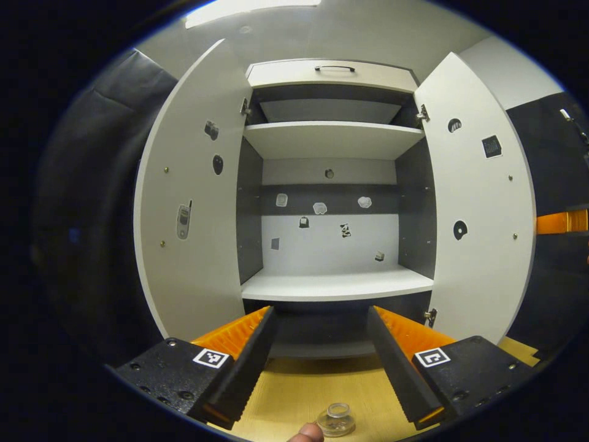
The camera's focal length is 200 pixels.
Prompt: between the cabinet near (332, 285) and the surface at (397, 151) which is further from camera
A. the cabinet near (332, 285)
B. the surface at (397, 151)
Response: B

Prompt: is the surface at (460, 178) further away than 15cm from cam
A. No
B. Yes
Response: B

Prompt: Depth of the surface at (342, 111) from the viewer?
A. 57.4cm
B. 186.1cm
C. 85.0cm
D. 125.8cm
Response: A

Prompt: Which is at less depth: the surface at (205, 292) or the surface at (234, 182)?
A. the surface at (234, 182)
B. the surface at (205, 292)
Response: B

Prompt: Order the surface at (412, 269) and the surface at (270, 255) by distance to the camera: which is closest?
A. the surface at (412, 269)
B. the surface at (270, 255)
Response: A

